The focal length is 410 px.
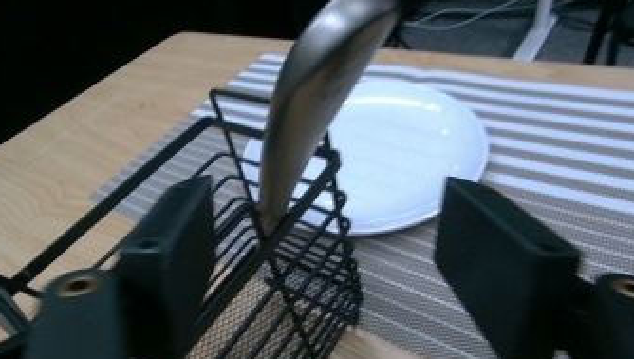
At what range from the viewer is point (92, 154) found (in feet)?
1.468

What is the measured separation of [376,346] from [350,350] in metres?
0.015

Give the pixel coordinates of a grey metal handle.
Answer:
(321, 94)

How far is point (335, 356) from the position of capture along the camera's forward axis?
0.781 ft

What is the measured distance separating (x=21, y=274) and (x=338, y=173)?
0.243 m

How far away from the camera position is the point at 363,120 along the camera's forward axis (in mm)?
398

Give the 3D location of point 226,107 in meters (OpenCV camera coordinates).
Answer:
(-0.105, -0.084, 0.474)

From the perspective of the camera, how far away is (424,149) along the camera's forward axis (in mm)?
352

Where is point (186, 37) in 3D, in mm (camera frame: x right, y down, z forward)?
(-218, -238, 678)

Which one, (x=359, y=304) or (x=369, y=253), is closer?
(x=359, y=304)

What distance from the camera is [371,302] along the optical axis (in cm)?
26.1

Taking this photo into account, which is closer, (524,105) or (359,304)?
(359,304)

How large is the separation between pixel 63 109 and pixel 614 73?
64.5 centimetres

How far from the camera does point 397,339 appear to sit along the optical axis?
240 millimetres

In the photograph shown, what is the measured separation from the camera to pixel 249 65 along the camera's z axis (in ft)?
1.802

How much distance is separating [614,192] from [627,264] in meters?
0.062

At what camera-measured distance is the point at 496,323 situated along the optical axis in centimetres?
8.0

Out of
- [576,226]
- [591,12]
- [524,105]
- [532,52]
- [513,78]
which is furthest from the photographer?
[591,12]
